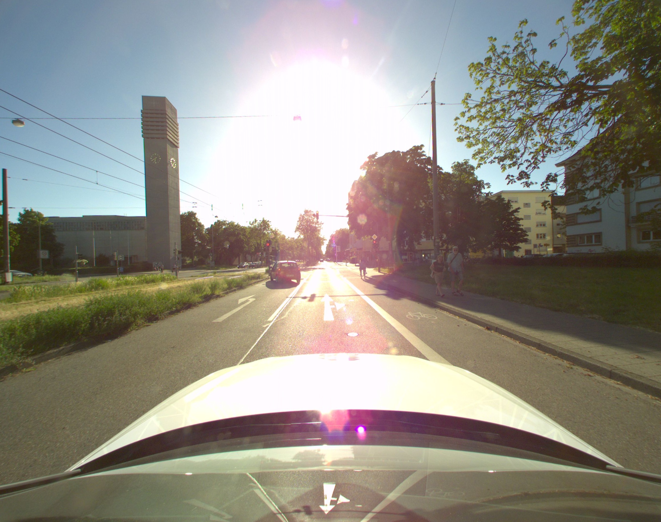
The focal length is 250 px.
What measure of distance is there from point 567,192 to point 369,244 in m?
47.5

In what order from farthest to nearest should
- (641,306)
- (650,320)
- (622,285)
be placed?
(622,285), (641,306), (650,320)

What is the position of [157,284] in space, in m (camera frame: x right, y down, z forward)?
(-12.20, 1.68, 16.98)

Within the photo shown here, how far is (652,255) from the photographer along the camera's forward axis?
16260mm

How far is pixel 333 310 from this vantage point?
746 centimetres

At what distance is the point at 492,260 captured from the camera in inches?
1225

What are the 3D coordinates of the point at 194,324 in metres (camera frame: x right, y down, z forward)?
(-3.49, 1.59, 6.15)

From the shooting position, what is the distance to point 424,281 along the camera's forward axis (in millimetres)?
13950

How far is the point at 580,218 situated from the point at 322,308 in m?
45.8

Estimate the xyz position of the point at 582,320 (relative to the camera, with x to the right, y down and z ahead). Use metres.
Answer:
(5.15, 1.25, 5.15)

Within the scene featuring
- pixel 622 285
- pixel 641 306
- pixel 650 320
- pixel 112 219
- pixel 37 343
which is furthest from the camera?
pixel 112 219

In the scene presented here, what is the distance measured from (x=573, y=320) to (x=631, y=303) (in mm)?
2381

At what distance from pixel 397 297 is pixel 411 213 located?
15.0 metres

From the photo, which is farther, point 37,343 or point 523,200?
point 523,200

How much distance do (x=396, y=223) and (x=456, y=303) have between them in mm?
21767

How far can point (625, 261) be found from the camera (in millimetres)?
17378

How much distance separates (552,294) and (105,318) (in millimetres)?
11930

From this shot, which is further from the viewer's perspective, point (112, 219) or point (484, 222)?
point (112, 219)

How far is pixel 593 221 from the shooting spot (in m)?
33.8

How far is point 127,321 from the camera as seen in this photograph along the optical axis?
551 cm

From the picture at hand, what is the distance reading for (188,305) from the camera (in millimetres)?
8157

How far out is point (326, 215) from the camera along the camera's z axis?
79.4ft

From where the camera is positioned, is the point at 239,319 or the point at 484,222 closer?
the point at 239,319
